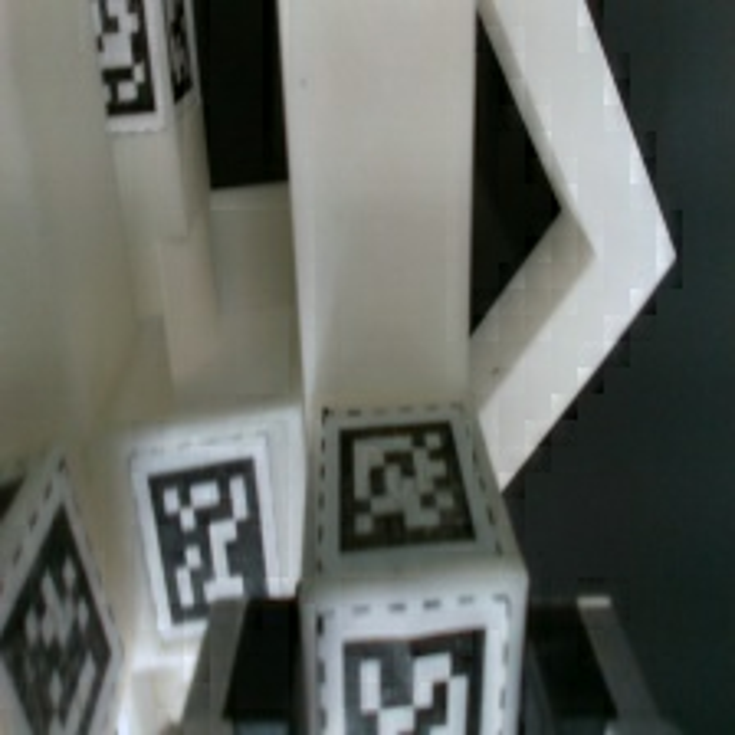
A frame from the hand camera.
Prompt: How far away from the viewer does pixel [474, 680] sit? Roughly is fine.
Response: 7 cm.

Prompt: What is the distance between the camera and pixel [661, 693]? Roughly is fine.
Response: 26 cm.

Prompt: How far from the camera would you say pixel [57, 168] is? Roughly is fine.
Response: 10 cm.

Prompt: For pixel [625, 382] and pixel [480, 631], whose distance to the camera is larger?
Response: Pixel [625, 382].

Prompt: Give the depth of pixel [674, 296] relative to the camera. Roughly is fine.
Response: 21 cm.

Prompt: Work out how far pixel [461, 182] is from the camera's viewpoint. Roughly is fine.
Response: 9 cm.

